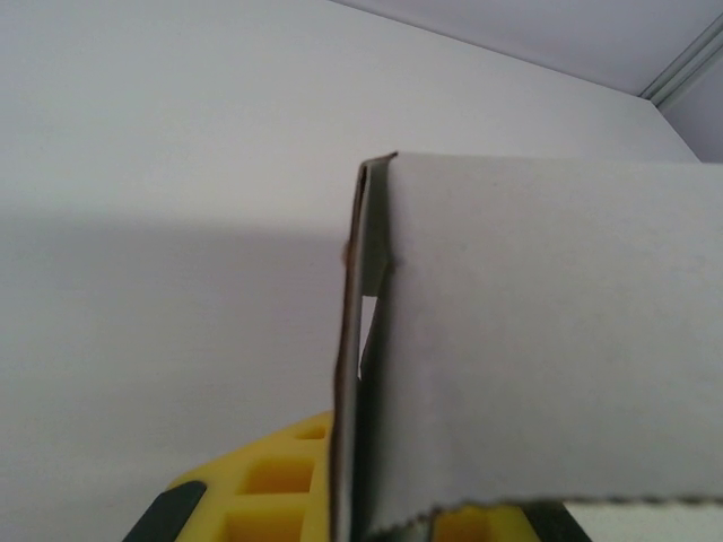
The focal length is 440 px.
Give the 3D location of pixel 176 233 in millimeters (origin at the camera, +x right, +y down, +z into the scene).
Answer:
(-103, -22, 251)

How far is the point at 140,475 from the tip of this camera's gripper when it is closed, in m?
0.138

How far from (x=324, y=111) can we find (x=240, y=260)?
172 millimetres

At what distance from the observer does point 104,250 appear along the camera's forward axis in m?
0.229

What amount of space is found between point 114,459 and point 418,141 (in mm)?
328

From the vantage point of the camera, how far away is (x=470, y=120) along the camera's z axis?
455 millimetres

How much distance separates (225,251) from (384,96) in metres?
0.243

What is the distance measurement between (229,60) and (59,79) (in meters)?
0.126

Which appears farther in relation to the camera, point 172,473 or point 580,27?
point 580,27

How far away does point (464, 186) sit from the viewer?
7.8cm

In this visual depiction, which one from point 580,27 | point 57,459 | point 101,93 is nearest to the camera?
point 57,459

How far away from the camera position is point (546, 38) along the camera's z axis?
0.662 metres

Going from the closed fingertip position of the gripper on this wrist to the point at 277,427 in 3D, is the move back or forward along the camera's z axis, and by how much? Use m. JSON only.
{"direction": "forward", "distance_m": 0.121}

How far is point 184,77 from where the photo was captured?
0.325 meters

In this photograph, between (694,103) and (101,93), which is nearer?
(101,93)

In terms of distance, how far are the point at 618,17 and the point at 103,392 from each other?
0.803 meters

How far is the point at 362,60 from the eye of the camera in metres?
0.438

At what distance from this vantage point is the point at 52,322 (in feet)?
0.659

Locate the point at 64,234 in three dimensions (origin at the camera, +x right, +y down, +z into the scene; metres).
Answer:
(-0.151, -0.019, 0.226)

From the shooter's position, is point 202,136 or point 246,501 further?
point 202,136

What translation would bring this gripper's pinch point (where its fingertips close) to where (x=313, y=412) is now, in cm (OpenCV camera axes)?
(-2.4, 3.7, 13.2)

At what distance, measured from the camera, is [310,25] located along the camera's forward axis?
1.430 ft

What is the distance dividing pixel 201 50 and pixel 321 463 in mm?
367

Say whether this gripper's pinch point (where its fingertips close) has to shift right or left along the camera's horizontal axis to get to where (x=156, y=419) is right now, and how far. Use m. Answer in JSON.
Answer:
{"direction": "left", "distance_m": 0.092}

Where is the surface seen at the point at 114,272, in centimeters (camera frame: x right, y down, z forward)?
(-12.4, 0.1, 22.5)

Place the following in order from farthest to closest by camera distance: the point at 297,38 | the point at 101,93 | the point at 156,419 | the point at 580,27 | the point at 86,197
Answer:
the point at 580,27 → the point at 297,38 → the point at 101,93 → the point at 86,197 → the point at 156,419

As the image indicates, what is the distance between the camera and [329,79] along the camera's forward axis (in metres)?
0.396
